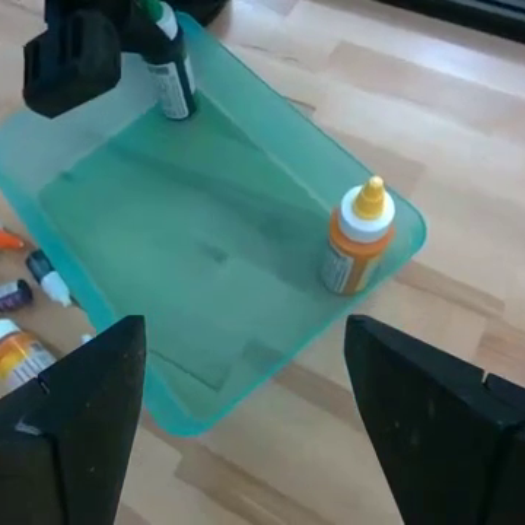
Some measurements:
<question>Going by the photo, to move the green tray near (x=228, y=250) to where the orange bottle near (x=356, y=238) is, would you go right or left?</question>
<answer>right</answer>
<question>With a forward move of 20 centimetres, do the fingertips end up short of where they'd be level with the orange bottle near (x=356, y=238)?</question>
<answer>no</answer>
